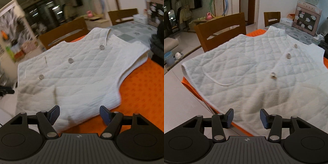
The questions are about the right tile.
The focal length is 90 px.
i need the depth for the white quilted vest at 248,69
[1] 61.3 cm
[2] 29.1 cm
2
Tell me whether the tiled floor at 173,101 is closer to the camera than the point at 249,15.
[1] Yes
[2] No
1
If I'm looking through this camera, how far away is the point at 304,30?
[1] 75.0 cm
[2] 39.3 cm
1
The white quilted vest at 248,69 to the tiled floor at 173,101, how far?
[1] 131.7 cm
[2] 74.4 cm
1
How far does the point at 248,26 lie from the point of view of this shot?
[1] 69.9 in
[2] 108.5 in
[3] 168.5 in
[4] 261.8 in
2
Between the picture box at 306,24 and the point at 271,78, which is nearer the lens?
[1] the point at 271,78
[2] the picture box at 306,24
1
